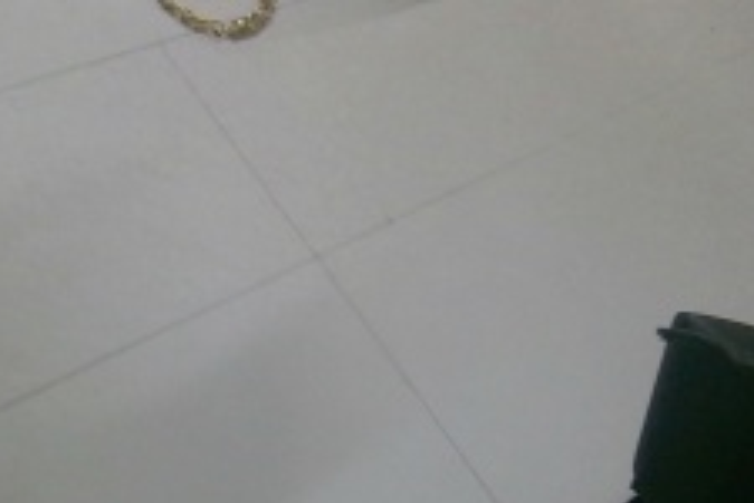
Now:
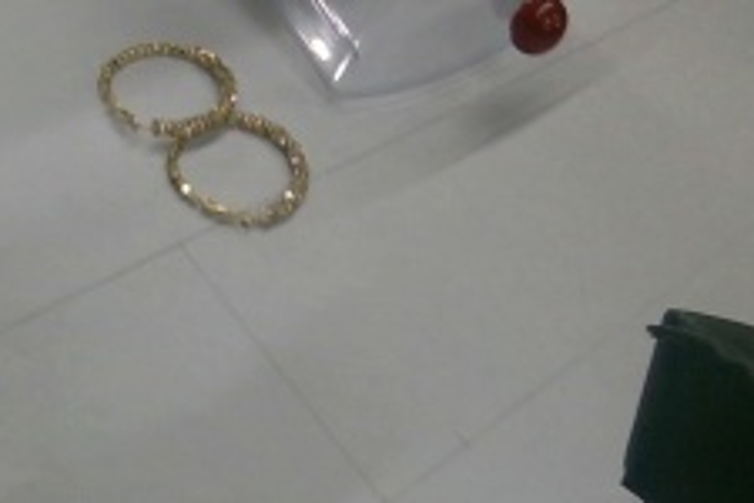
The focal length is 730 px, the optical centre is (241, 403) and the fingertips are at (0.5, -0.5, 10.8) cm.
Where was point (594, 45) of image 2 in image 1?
out of view
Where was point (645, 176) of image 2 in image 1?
[577, 37]
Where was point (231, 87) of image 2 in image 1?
out of view
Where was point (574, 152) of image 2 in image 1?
[516, 11]
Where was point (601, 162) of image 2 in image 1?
[540, 21]
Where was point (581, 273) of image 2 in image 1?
[511, 105]
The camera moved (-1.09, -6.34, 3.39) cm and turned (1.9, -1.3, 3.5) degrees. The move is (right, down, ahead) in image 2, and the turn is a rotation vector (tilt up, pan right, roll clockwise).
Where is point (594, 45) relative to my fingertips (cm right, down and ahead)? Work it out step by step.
Match in image 1: out of view, so can't triangulate
Estimated depth ≈ 27.9 cm
Right of the camera ≈ 13.6 cm
Down from the camera ≈ -13.8 cm
From the fingertips = (right, down, depth) − fingertips = (13.6, -13.8, 27.9) − (0.5, -0.5, 10.8) = (13.1, -13.3, 17.1) cm
Between the fingers? no
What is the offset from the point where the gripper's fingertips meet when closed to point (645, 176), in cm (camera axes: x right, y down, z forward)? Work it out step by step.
Match in image 1: (577, 37)
Lens distortion: small
Without the rotation = (577, 37) rotated by (-1.9, 1.3, -3.5) degrees = (569, 43)
Shift in y = 43 − 176 = -133 px
Pixels from centre = 43 − 403 = -360 px
Depth = (focal length × move down − pixels from centre × move ahead) / shift = (730 × (-6.34) − (-360) × 3.39) / (-133) = (-4628.2 − (-1220.4)) / (-133) = -3407.8 / (-133) = 25.6 cm
Right of the camera = (x − centre x) × depth / focal length = (645 − 241) × 25.6 / 730 = 14.2 cm
Down from the camera = (y − centre y) × depth / focal length = (176 − 403) × 25.6 / 730 = -8.0 cm
From the fingertips = (right, down, depth) − fingertips = (14.2, -8.0, 25.6) − (0.5, -0.5, 10.8) = (13.7, -7.5, 14.8) cm
Between the fingers? no
